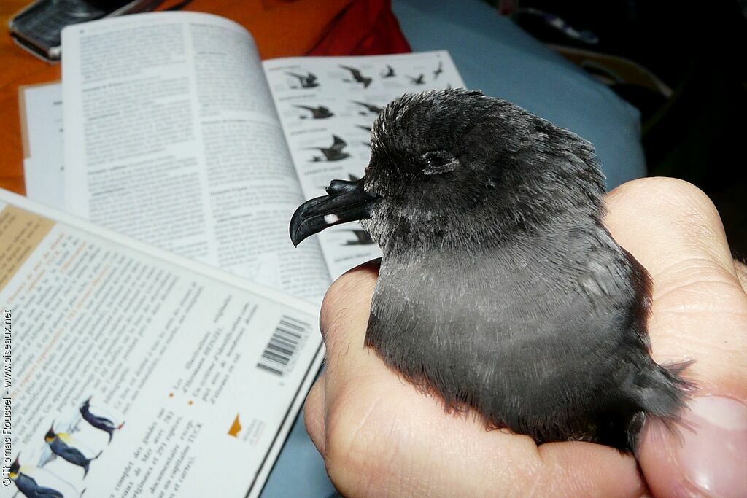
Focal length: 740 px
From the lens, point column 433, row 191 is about 12.5 centimeters away.
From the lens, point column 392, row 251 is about 13.3 centimeters away.
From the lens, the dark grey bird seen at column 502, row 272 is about 12.0 centimeters away.
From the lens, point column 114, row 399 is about 16.7 centimeters away.
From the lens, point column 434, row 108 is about 12.4 centimeters away.
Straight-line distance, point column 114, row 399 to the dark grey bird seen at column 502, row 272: 9.7 centimeters.
